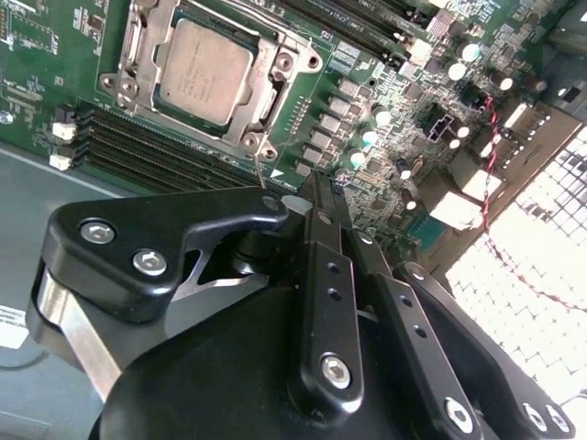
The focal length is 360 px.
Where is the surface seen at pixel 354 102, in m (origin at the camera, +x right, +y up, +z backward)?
(0.033, 0.061, -0.192)

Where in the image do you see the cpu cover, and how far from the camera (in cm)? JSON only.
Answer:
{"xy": [275, 91], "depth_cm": 18.7}

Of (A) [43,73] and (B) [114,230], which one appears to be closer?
(B) [114,230]

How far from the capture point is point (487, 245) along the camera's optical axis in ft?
0.61

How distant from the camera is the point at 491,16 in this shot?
16.8 cm

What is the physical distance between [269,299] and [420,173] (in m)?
0.16

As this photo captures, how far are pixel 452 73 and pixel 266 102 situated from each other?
9.3 cm

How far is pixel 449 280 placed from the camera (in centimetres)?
20.2

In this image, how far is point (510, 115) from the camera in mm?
179

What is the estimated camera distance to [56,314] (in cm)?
7.4

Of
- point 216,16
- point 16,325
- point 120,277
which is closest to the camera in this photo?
point 120,277

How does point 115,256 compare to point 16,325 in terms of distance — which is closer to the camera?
point 115,256

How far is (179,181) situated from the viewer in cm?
22.2

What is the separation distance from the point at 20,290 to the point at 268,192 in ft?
0.40

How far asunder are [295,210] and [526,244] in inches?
4.47

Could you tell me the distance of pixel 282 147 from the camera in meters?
0.21

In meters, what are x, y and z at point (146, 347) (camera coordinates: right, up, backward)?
(-0.027, -0.024, -0.067)

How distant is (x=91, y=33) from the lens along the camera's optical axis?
18.0 centimetres
